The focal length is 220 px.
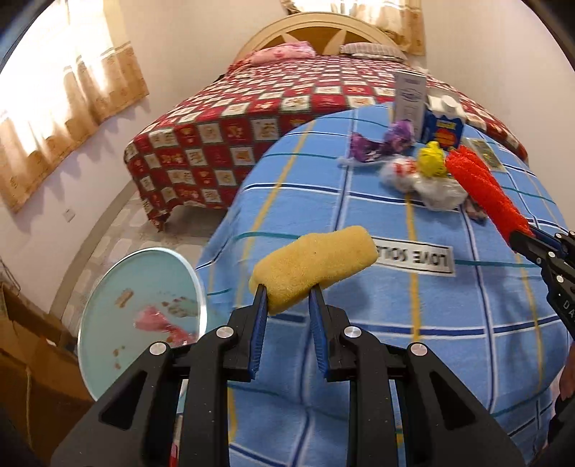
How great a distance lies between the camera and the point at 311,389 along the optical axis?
0.13 metres

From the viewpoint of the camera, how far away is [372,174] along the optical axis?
0.27m

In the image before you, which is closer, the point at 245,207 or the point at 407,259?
the point at 407,259

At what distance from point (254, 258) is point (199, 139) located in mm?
665

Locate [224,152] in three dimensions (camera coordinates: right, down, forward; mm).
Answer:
(-220, -294, 719)

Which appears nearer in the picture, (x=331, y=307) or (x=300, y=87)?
(x=331, y=307)

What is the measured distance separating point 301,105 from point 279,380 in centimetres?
63.9

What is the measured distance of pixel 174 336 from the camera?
295 mm

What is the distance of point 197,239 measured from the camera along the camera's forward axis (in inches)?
42.92

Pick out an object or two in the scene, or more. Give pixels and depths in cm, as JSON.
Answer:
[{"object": "yellow sponge", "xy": [314, 268], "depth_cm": 11.7}, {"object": "table", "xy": [380, 309], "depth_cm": 15.5}]

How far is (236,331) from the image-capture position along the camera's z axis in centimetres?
7.7

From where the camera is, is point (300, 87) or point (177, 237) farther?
point (177, 237)

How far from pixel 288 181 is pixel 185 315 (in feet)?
0.98

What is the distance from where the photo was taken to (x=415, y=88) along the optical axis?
258 millimetres

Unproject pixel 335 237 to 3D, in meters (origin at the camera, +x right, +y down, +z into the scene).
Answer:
(0.028, 0.001, 0.129)

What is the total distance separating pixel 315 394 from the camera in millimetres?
129

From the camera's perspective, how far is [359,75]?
0.81 metres

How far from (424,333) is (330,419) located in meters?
0.10
